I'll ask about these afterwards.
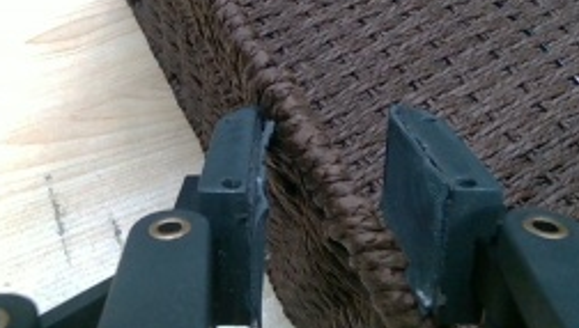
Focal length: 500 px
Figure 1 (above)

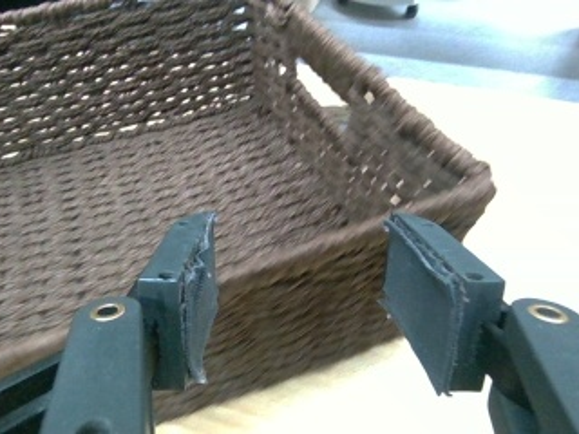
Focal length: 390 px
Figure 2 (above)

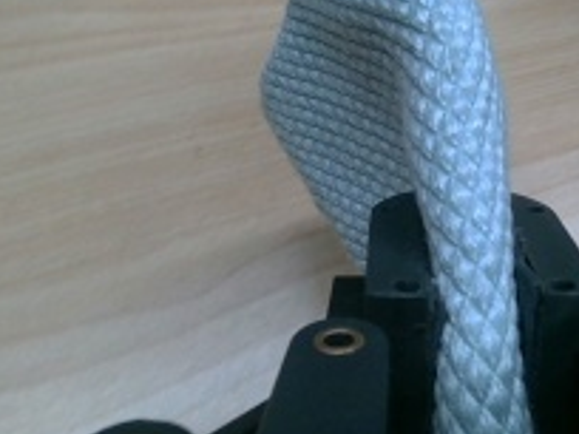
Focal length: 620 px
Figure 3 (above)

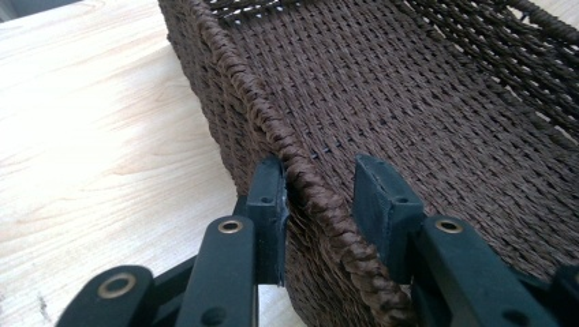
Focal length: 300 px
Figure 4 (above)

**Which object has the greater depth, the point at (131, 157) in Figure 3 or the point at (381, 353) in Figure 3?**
Of the point at (131, 157) in Figure 3 and the point at (381, 353) in Figure 3, the more distant from the viewpoint is the point at (131, 157) in Figure 3.

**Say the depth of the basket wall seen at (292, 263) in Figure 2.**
The basket wall seen at (292, 263) in Figure 2 appears at a camera distance of 15.3cm.

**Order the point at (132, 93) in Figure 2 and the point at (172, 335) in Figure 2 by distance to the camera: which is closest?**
The point at (132, 93) in Figure 2 and the point at (172, 335) in Figure 2 differ in depth, and the closer of them is the point at (172, 335) in Figure 2.

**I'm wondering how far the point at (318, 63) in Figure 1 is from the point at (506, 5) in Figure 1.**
The estimated distance from the point at (318, 63) in Figure 1 to the point at (506, 5) in Figure 1 is 11.4cm.

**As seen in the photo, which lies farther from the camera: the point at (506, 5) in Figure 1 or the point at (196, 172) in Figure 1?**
Of the point at (506, 5) in Figure 1 and the point at (196, 172) in Figure 1, the one with the larger depth is the point at (506, 5) in Figure 1.

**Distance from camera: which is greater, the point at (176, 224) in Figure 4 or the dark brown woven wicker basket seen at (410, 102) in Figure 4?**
Between the dark brown woven wicker basket seen at (410, 102) in Figure 4 and the point at (176, 224) in Figure 4, the one that lies farther from the camera is the dark brown woven wicker basket seen at (410, 102) in Figure 4.

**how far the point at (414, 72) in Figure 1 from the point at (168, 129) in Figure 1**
From the point at (414, 72) in Figure 1 to the point at (168, 129) in Figure 1 it is 12.0cm.

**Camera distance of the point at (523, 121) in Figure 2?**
The point at (523, 121) in Figure 2 lies at roughly 35.6cm from the camera.

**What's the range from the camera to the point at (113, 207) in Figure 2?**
The point at (113, 207) in Figure 2 is at a depth of 28.8cm.

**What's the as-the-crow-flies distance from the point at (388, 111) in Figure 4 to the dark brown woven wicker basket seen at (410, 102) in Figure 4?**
The vector from the point at (388, 111) in Figure 4 to the dark brown woven wicker basket seen at (410, 102) in Figure 4 has a length of 2.2cm.

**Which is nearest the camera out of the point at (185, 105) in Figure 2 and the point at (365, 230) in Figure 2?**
The point at (185, 105) in Figure 2 and the point at (365, 230) in Figure 2 differ in depth, and the closer of them is the point at (365, 230) in Figure 2.

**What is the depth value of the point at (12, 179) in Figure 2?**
Seen from the camera, the point at (12, 179) in Figure 2 lies at a depth of 30.7cm.

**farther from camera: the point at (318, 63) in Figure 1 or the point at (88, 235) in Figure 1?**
As for the point at (318, 63) in Figure 1 and the point at (88, 235) in Figure 1, the farther away is the point at (318, 63) in Figure 1.

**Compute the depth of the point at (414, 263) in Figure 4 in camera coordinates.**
The point at (414, 263) in Figure 4 has a depth from the camera of 7.4cm.

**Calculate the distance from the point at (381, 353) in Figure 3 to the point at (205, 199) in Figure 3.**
Measured point to point, the point at (381, 353) in Figure 3 and the point at (205, 199) in Figure 3 are 12.0cm apart.

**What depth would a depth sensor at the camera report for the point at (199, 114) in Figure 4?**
Seen from the camera, the point at (199, 114) in Figure 4 lies at a depth of 24.7cm.

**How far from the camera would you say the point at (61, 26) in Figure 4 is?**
The point at (61, 26) in Figure 4 has a depth from the camera of 29.9cm.

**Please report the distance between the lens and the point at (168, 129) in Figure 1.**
From where the picture was taken, the point at (168, 129) in Figure 1 is about 23.0cm away.

